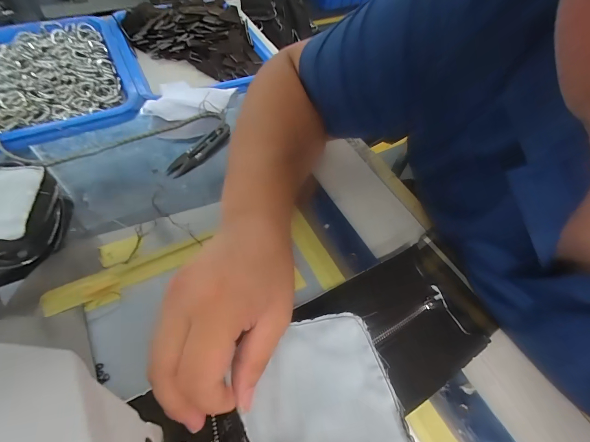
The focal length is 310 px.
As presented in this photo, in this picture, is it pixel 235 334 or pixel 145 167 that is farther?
pixel 145 167

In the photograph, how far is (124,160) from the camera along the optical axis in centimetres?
37.3

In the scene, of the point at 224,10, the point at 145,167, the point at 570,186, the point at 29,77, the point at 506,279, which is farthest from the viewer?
the point at 224,10

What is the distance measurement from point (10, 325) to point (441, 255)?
427mm

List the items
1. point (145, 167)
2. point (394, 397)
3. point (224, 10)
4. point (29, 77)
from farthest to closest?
1. point (224, 10)
2. point (29, 77)
3. point (145, 167)
4. point (394, 397)

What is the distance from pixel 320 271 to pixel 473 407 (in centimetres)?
17.2

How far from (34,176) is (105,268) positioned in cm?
13.0

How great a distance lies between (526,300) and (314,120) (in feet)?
0.899

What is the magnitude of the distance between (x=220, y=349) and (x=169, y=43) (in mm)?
546

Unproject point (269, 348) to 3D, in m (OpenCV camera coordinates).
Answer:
(-0.017, 0.086, 0.207)

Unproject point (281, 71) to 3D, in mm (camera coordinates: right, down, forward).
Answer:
(-15, -175, 356)

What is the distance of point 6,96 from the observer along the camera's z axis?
0.409 metres

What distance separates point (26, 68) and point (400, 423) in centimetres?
63.4

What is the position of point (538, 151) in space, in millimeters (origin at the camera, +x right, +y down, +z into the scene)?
(165, -47, 207)

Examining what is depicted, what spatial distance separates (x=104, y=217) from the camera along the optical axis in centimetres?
32.7

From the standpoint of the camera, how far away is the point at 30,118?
1.321 feet

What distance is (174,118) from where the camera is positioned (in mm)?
416

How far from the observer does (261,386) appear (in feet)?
0.696

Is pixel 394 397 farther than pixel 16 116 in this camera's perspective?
No

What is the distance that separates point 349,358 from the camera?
0.254 m

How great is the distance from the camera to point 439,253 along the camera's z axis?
351mm

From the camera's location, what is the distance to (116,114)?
0.412 m

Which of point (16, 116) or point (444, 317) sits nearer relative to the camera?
point (444, 317)
